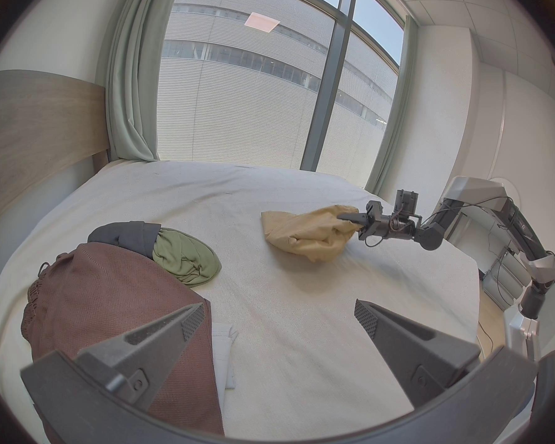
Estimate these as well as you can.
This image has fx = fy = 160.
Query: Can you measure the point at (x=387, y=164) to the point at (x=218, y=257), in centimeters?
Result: 212.6 cm
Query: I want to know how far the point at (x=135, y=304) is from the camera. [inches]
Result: 5.8 in
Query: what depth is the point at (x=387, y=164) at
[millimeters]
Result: 1666 mm
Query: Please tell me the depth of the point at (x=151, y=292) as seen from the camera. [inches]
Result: 6.9 in
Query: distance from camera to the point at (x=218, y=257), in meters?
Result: 0.300 m
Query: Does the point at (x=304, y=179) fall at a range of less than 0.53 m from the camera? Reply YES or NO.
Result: NO
